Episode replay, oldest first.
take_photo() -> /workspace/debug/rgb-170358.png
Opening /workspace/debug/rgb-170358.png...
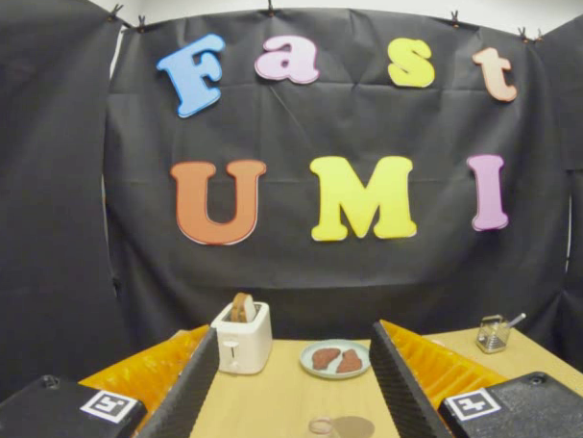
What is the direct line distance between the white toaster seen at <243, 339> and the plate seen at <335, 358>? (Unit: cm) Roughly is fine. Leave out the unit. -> 26
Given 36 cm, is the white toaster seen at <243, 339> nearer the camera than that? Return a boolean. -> False
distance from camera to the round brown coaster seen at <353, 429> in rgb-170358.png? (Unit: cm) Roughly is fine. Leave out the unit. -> 49
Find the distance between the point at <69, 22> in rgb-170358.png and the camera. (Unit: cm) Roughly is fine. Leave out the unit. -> 69
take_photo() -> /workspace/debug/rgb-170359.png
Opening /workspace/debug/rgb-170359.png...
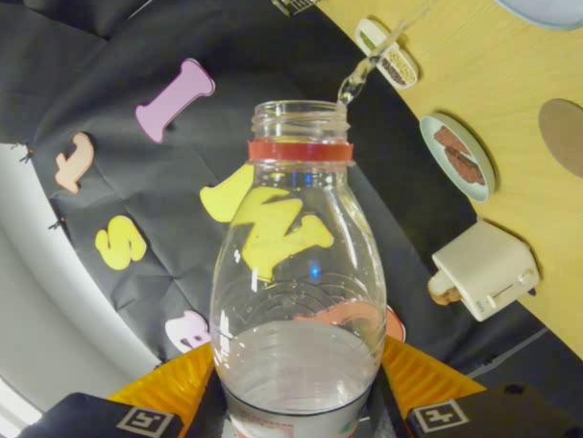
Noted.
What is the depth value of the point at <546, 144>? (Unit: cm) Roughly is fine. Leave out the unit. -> 24
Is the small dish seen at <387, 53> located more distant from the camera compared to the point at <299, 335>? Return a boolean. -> True
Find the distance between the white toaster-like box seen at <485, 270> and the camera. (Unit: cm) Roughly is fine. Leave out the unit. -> 47
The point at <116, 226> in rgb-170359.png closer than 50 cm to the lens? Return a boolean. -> False
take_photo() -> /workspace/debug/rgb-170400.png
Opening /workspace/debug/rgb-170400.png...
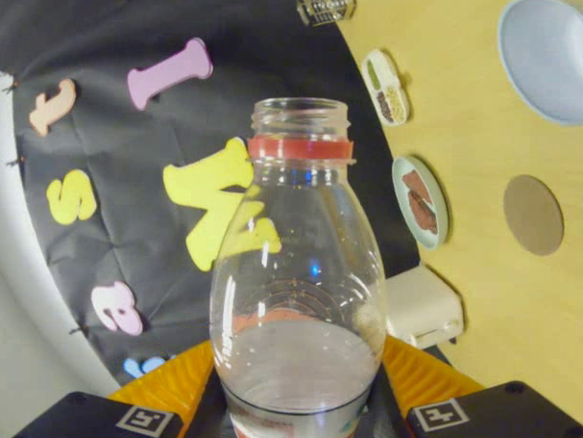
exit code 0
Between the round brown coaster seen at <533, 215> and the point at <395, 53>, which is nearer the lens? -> round brown coaster seen at <533, 215>
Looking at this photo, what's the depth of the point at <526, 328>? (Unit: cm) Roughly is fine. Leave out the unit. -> 30
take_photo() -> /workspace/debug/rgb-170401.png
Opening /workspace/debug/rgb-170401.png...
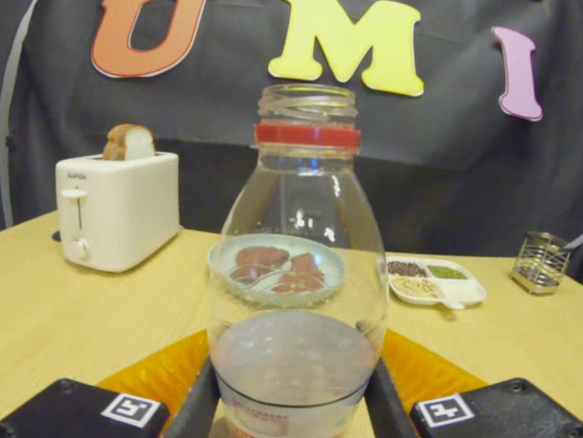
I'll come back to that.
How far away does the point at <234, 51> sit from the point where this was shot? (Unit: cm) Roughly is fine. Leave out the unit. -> 58
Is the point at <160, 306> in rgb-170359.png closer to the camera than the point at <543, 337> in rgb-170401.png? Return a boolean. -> False
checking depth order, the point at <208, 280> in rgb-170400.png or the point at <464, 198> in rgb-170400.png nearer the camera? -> point at <464, 198> in rgb-170400.png
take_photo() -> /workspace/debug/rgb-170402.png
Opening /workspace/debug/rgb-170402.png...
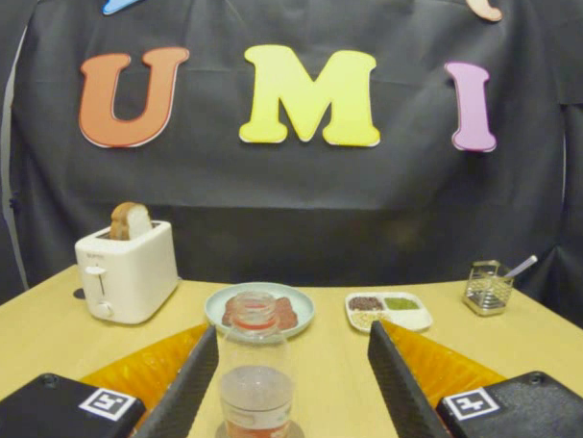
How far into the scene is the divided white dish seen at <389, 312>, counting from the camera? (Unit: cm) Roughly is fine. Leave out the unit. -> 53
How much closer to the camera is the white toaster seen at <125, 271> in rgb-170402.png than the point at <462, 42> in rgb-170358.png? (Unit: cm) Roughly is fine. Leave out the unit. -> 59
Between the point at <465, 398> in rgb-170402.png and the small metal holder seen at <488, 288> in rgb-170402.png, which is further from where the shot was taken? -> small metal holder seen at <488, 288> in rgb-170402.png
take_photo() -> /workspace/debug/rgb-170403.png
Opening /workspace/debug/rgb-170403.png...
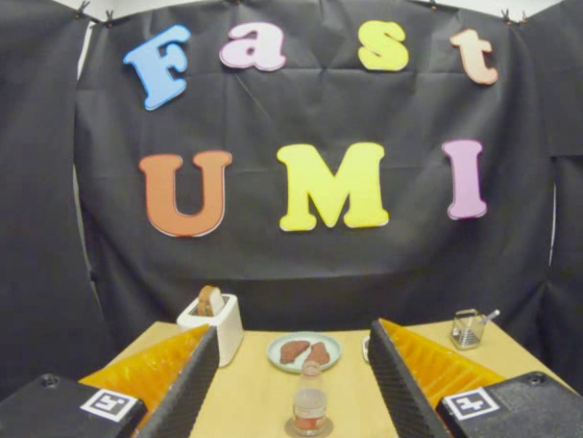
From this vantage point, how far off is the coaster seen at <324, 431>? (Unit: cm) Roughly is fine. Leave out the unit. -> 48
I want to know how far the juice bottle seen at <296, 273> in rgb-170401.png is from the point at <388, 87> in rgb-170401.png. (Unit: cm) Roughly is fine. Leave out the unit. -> 66
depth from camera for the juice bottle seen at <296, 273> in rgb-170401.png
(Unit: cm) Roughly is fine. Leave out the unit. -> 9
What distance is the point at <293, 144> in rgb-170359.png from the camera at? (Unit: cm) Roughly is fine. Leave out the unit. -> 9
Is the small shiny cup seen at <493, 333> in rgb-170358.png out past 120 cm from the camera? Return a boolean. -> False
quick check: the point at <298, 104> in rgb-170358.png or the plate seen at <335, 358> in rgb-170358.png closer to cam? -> plate seen at <335, 358> in rgb-170358.png
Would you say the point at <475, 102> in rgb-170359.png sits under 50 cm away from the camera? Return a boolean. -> True
